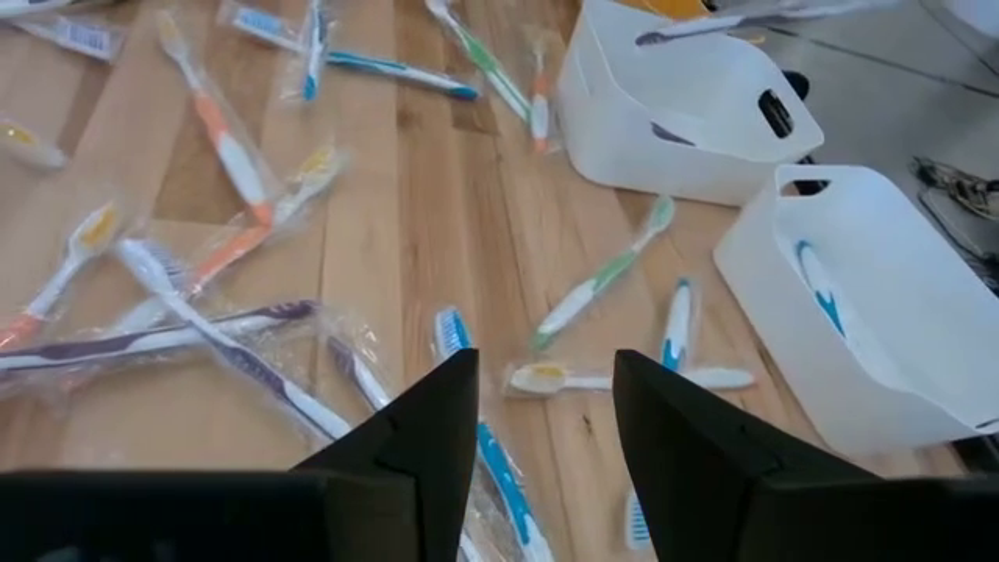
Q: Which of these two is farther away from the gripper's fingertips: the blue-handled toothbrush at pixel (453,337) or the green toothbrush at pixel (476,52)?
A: green toothbrush
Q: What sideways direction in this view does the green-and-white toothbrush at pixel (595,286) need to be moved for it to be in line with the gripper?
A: left
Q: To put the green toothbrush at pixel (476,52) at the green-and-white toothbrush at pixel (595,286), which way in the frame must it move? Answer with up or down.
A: down
